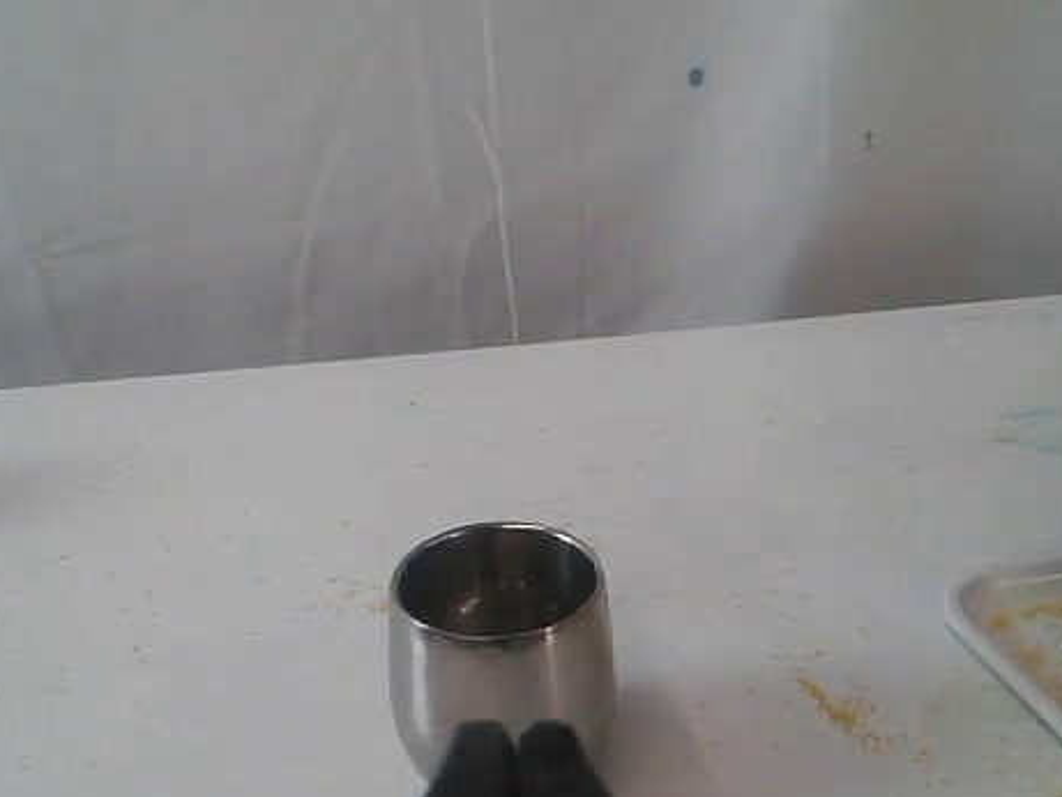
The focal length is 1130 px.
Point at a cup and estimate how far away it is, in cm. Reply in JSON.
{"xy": [498, 609], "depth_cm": 38.6}
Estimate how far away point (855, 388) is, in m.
0.634
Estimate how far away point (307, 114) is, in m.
0.717
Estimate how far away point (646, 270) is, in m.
0.775
